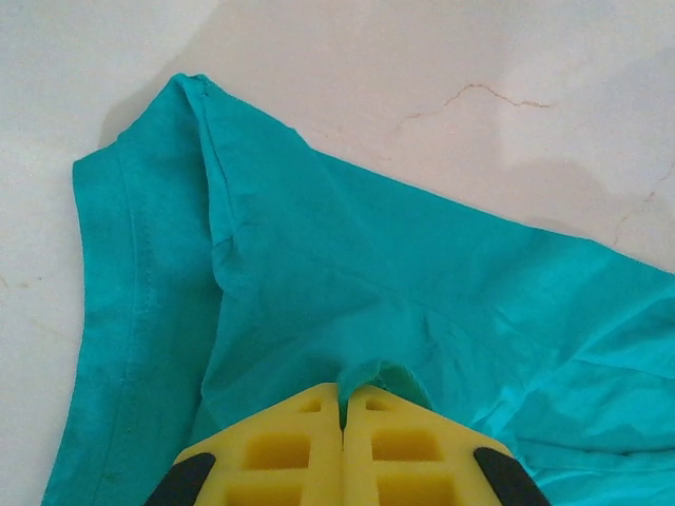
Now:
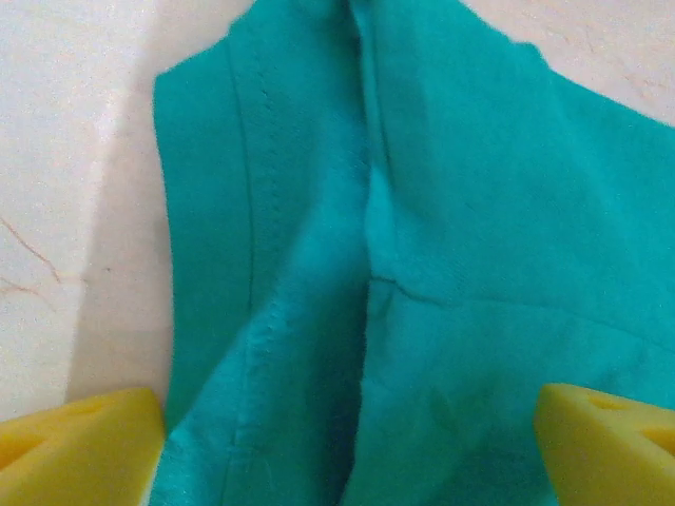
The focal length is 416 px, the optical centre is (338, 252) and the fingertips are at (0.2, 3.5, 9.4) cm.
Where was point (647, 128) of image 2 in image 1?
[373, 177]
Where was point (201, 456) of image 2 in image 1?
[103, 385]
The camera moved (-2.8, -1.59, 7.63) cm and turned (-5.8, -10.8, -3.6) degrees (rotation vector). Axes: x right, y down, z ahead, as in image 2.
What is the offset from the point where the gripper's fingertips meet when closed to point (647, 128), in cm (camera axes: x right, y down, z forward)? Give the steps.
Same point in image 1: (373, 177)
Lens distortion: small
With the camera's turn undone = (373, 177) rotated by (5.8, 10.8, 3.6) degrees = (463, 134)
Parallax in x = 463 - 647 = -184 px
Pixels from centre = 463 - 338 = 125 px
Depth = (focal length * move right - pixels from centre * move ahead) / parallax = (416 * (-2.8) - 125 * 7.63) / (-184) = (-1164.8 - 953.75) / (-184) = -2118.55 / (-184) = 11.5 cm
Right of the camera: about 8.7 cm
Down from the camera: about -3.5 cm
Offset = (right, down, depth) - fingertips = (8.7, -3.5, 11.5) - (0.2, 3.5, 9.4) = (8.5, -7.0, 2.1) cm
Between the fingers? no
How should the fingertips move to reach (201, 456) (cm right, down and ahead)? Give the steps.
Same point in image 1: (103, 385)
Lens distortion: small
With the camera's turn undone = (103, 385) rotated by (5.8, 10.8, 3.6) degrees = (196, 320)
Parallax in y = 320 - 456 = -136 px
Pixels from centre = 320 - 252 = 68 px
Depth = (focal length * move down - pixels from centre * move ahead) / parallax = (416 * (-1.59) - 68 * 7.63) / (-136) = (-661.44 - 518.84) / (-136) = -1180.28 / (-136) = 8.7 cm
Right of the camera = (x - centre x) * depth / focal length = (201 - 338) * 8.7 / 416 = -2.9 cm
Down from the camera = (y - centre y) * depth / focal length = (456 - 252) * 8.7 / 416 = 4.3 cm
Offset = (right, down, depth) - fingertips = (-2.9, 4.3, 8.7) - (0.2, 3.5, 9.4) = (-3.1, 0.8, -0.7) cm
Between the fingers? maybe
